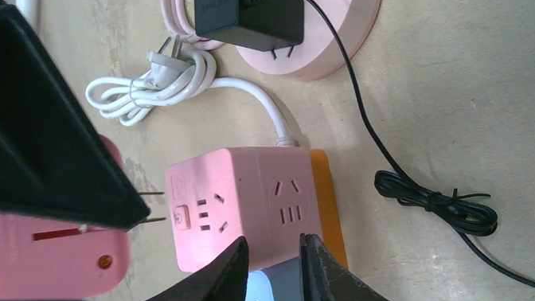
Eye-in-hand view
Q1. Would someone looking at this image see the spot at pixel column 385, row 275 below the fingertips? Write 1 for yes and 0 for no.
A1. 1

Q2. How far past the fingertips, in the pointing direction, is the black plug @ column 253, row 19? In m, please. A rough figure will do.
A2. about 0.09 m

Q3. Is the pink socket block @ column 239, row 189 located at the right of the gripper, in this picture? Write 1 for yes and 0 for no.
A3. 0

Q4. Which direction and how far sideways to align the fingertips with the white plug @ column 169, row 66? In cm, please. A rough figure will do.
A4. left: 9 cm

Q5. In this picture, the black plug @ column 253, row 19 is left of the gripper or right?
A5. left

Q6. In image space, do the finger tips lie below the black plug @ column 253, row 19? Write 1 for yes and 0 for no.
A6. 1

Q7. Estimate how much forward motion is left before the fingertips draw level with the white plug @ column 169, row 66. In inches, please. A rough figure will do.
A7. about 7 in

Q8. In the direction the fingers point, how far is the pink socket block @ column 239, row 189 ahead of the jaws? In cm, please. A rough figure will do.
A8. about 2 cm

